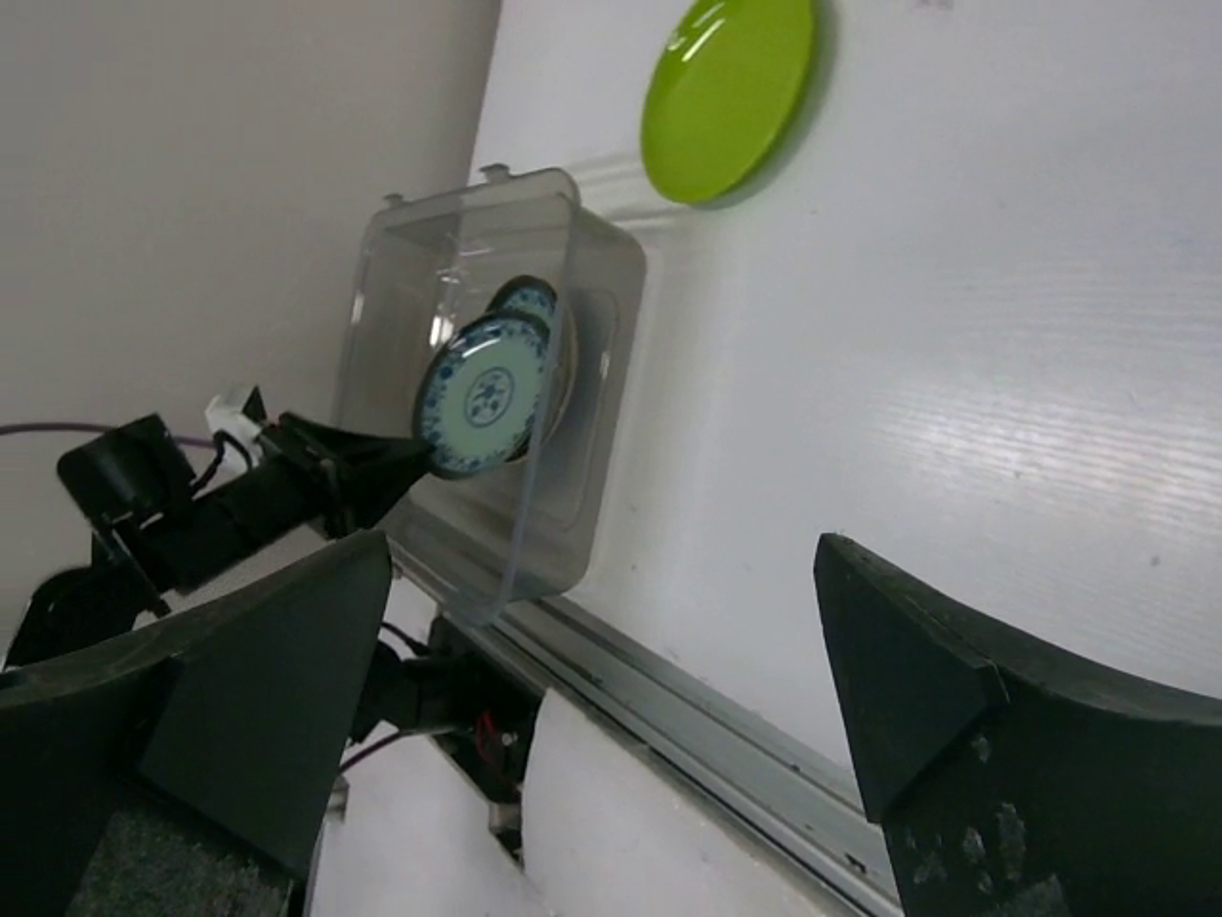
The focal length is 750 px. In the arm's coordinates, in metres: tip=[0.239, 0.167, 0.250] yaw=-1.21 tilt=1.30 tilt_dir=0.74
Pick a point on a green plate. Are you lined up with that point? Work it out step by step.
Green plate: pixel (732, 75)
Where the gripper would land if lowered vertically: (1096, 593)
Gap right in the image ~ -0.164 m
Gap up in the image ~ 0.335 m
Image right, in the arm's axes = (cos(yaw), sin(yaw)) = (cos(-1.21), sin(-1.21)) = (0.353, -0.936)
Image up, in the arm's axes = (-sin(yaw), cos(yaw)) = (0.936, 0.353)
Move = gap right * image right + gap up * image up = -0.164 * (0.353, -0.936) + 0.335 * (0.936, 0.353) = (0.256, 0.272) m
Goal = tip + move = (0.239, 0.167) + (0.256, 0.272) = (0.495, 0.439) m
Distance to move = sqrt(0.256**2 + 0.272**2) = 0.374 m
Lined up (within 0.02 m)? 0.374 >= 0.02, so no
